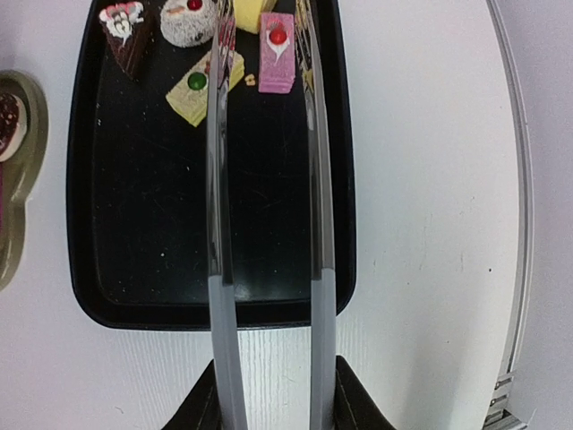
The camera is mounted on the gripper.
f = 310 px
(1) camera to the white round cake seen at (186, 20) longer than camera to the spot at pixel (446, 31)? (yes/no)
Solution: no
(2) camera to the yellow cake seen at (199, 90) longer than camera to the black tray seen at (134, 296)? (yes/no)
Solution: no
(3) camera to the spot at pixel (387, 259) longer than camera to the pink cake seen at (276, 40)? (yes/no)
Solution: yes
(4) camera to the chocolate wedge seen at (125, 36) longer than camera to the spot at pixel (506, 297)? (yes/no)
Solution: no
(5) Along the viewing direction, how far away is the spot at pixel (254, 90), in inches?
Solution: roughly 10.1 in
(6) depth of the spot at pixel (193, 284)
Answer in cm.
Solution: roughly 25.3 cm
